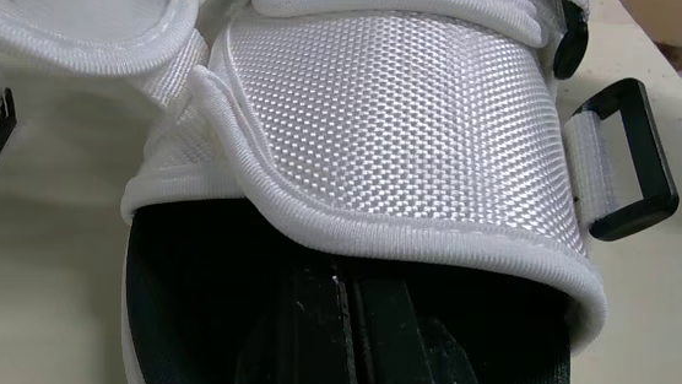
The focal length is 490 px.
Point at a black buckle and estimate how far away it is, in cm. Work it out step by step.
Pixel: (572, 49)
Edges: (567, 78), (577, 6)
Apparent size = √((577 − 567)² + (78 − 6)²) = 73 px
True size ≈ 1.7 cm
Distance = focal length × true size ÷ apparent size = 490 × 1.7 ÷ 73 = 11.4 cm
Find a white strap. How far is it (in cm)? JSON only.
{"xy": [590, 165], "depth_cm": 11.2}
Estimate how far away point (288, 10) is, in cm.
10.6
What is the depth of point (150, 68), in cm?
10.5
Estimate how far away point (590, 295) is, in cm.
8.1
